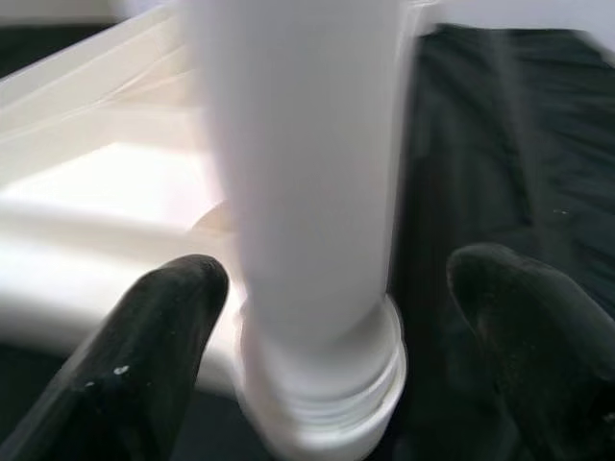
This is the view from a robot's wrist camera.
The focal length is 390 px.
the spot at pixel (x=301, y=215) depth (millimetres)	78
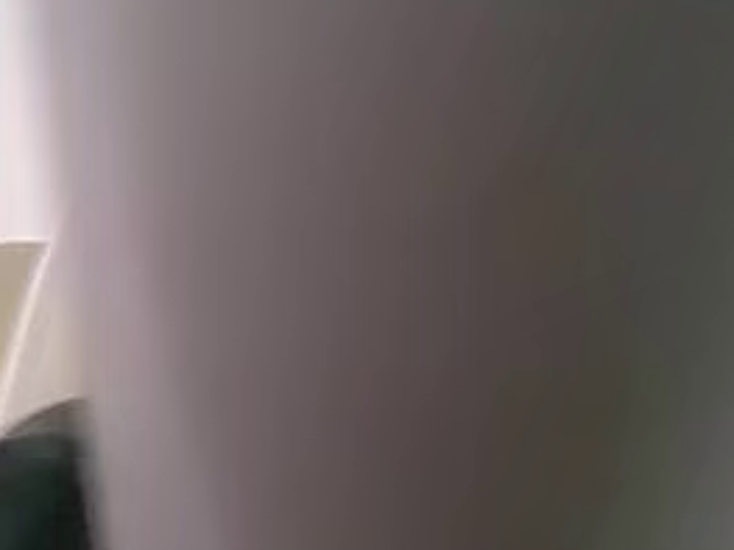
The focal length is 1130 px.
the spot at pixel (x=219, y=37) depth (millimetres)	62
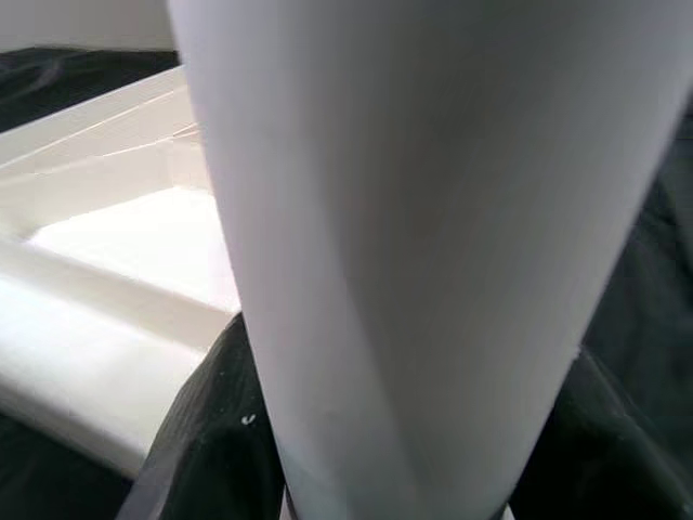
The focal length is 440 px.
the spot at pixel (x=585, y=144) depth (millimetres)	45
